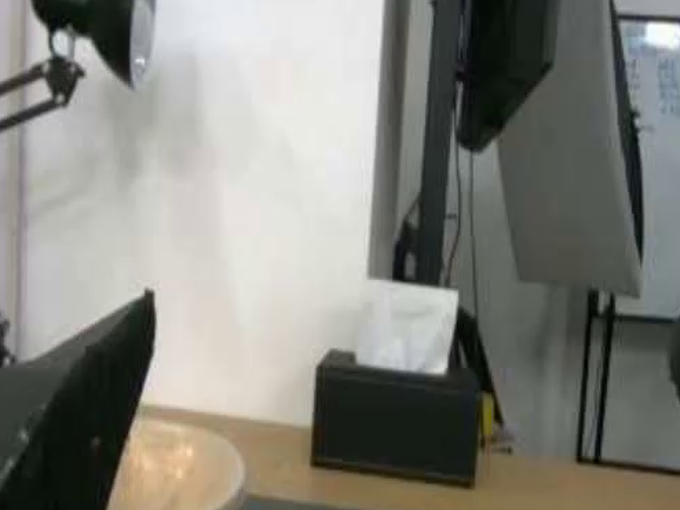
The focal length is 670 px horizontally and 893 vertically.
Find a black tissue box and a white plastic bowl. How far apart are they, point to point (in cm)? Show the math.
Black tissue box: pixel (384, 422), depth ≈ 79.2 cm
White plastic bowl: pixel (178, 484), depth ≈ 58.4 cm
Gap in the image plane ≈ 19.0 cm
Depth gap = 79.2 - 58.4 = 20.8 cm
Distance = √(gap in the image plane² + depth gap²) = √(19.0² + 20.8²) = 28.2 cm
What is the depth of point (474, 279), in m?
3.013
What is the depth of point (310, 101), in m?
0.943
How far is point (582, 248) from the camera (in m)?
1.975
